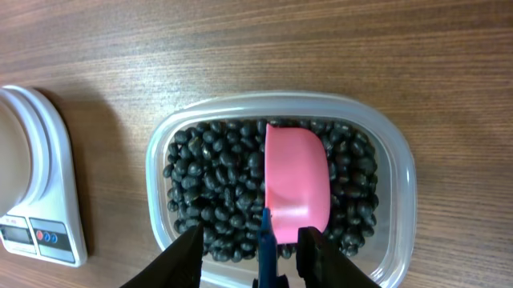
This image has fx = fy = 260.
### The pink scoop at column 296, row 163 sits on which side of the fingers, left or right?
Right.

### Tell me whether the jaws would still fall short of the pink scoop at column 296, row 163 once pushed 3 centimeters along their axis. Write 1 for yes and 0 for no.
1

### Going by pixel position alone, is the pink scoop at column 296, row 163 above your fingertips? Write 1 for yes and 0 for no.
1.

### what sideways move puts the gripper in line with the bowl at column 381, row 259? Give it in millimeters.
Right by 68 millimeters.

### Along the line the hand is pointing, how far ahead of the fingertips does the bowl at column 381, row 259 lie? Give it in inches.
About 1.1 inches.

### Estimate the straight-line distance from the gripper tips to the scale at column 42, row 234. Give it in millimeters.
About 353 millimeters.

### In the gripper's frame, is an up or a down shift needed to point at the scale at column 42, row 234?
Down.

